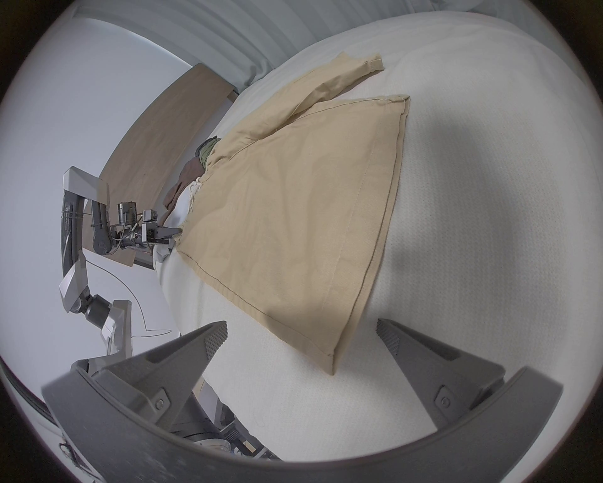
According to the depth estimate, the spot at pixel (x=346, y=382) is 7.9cm from the camera.
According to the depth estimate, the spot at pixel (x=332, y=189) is 13.0cm from the camera.
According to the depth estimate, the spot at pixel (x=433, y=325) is 6.5cm from the camera.
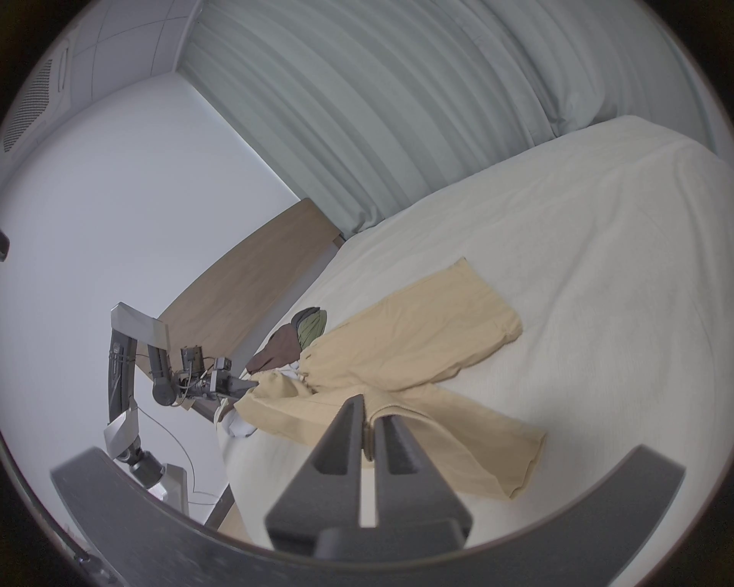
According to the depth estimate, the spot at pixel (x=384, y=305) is 45.2cm from the camera.
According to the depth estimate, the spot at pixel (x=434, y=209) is 79.2cm from the camera.
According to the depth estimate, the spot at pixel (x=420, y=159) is 94.8cm from the camera.
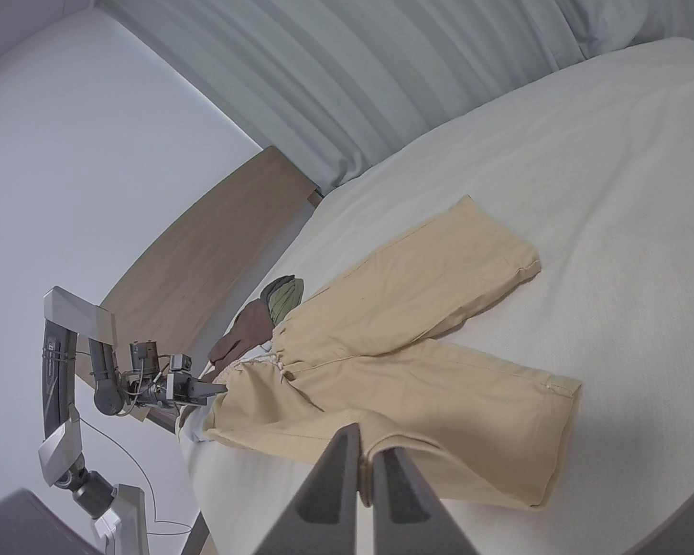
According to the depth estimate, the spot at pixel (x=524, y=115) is 48.3cm from the camera.
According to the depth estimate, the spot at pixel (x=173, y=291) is 92.5cm from the camera.
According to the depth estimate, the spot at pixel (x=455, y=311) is 23.1cm from the camera.
